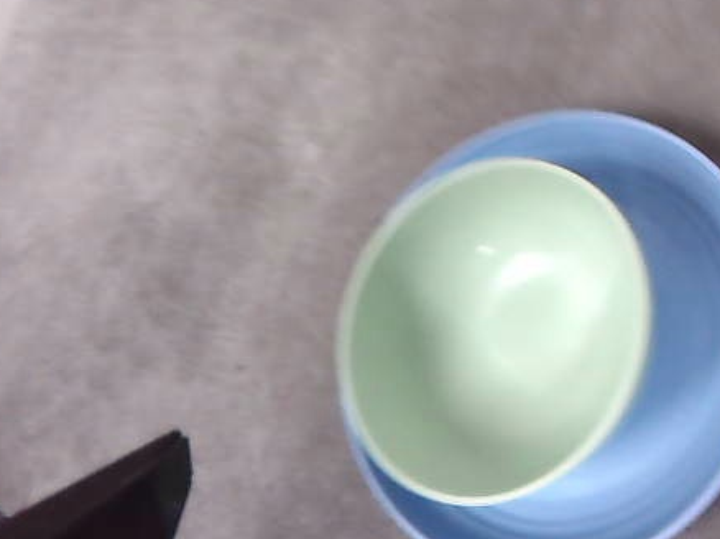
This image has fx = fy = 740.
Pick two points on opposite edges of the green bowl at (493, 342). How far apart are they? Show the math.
Real size ≈ 13.5 cm
Opposite edges: (493, 160), (493, 502)
Size in pixels = 502 - 160 = 342 px
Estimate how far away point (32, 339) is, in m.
0.555
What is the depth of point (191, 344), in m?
0.461
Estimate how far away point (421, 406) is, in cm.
33.1
